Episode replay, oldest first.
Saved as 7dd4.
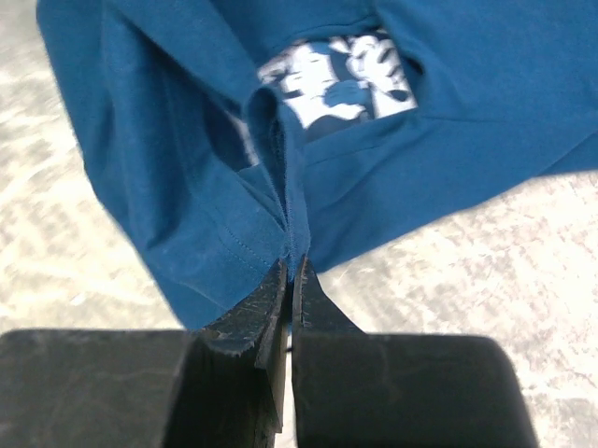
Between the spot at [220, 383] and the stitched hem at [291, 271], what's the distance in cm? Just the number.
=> 8
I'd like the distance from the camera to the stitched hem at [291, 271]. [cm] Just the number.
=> 13
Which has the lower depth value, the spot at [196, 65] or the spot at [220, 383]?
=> spot at [220, 383]
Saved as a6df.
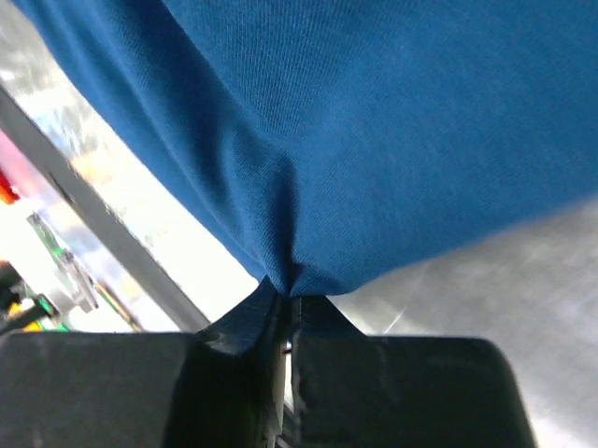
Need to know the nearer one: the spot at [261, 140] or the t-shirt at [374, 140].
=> t-shirt at [374, 140]
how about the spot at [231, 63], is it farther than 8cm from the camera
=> Yep
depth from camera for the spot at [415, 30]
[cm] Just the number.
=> 8
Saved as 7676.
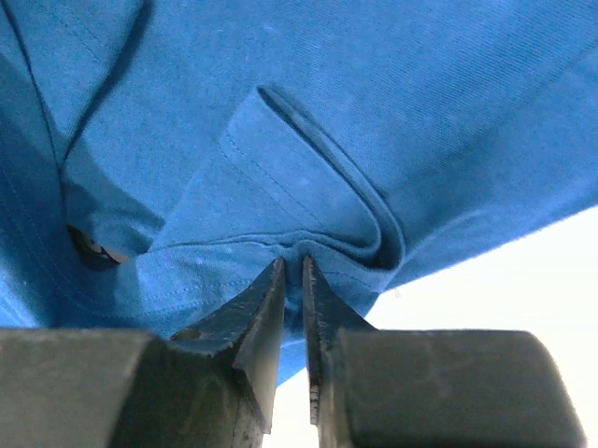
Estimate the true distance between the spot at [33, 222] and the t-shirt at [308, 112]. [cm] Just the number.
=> 12
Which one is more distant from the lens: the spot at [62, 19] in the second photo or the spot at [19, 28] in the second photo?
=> spot at [19, 28] in the second photo
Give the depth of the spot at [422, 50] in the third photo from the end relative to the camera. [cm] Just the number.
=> 25
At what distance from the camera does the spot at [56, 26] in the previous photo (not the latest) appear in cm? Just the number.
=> 17
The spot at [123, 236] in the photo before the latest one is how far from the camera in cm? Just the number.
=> 37
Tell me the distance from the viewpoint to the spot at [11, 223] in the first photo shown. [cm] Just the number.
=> 26
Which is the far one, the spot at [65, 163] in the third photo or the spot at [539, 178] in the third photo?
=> spot at [65, 163] in the third photo
